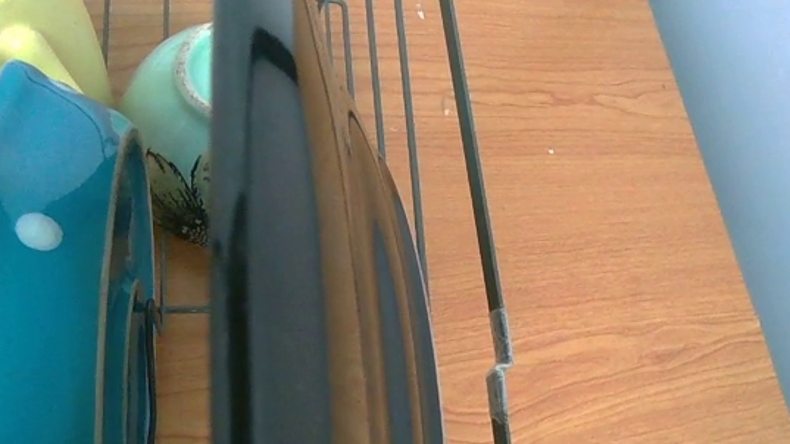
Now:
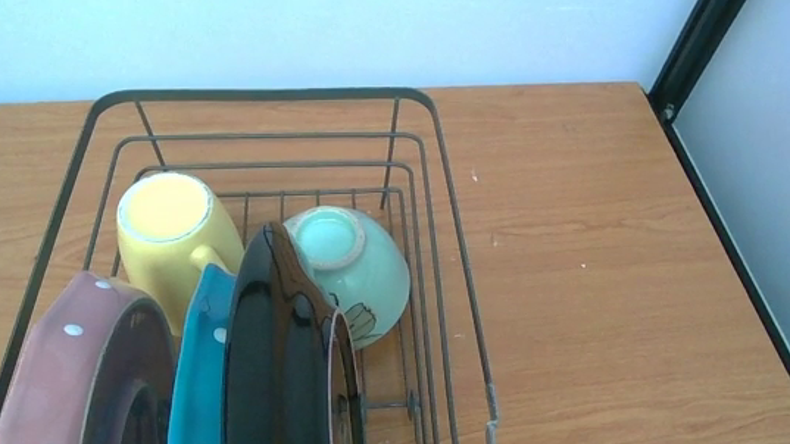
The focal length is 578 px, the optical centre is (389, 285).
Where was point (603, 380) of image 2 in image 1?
[570, 300]
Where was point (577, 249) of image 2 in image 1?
[544, 128]
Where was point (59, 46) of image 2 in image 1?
out of view
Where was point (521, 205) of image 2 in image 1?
[479, 60]
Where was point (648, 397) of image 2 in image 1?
[616, 322]
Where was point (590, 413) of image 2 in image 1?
[555, 343]
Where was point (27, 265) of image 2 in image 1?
out of view
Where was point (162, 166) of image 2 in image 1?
out of view
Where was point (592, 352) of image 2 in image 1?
[558, 265]
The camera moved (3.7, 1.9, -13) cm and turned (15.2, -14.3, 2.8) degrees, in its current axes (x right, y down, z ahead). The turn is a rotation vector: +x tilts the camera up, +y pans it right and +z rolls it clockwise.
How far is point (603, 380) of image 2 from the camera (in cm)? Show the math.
Match in image 1: (570, 300)
Lens distortion: small
Corrected for the turn = (570, 300) rotated by (-15.2, 14.3, -2.8) degrees = (764, 457)
Shift in x = 764 - 603 = 161 px
Pixels from centre = 764 - 389 = 375 px
Depth = (focal length * move right - pixels from centre * move ahead) / shift = (578 * 3.7 - 375 * (-13)) / 161 = (2138.6 - (-4875)) / 161 = 7013.6 / 161 = 43.6 cm
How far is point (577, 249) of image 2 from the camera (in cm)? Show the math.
Match in image 1: (544, 128)
Lens distortion: small
Corrected for the turn = (544, 128) rotated by (-15.2, 14.3, -2.8) degrees = (699, 267)
Shift in x = 699 - 577 = 122 px
Pixels from centre = 699 - 389 = 310 px
Depth = (focal length * move right - pixels from centre * move ahead) / shift = (578 * 3.7 - 310 * (-13)) / 122 = (2138.6 - (-4030)) / 122 = 6168.6 / 122 = 50.6 cm
